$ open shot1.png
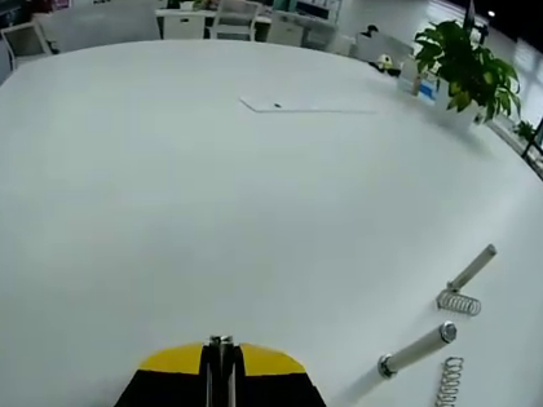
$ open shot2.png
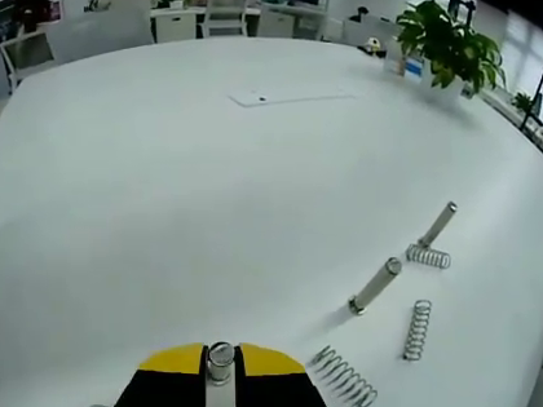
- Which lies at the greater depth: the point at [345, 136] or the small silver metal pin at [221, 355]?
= point at [345, 136]
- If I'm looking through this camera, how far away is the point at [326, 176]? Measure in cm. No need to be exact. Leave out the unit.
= 31
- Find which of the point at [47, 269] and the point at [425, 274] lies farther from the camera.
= point at [425, 274]
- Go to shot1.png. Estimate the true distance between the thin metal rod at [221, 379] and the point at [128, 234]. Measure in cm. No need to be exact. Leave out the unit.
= 12
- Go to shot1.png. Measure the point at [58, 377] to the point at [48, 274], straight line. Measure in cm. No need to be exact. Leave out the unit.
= 7
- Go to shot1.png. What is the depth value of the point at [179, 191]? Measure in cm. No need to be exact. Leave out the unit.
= 22
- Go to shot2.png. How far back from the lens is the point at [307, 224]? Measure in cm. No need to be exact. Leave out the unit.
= 25
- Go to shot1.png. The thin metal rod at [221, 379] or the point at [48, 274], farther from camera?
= point at [48, 274]
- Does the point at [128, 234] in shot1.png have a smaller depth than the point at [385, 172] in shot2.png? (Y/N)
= Y
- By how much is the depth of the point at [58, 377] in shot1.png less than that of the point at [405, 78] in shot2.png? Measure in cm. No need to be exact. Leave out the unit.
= 82
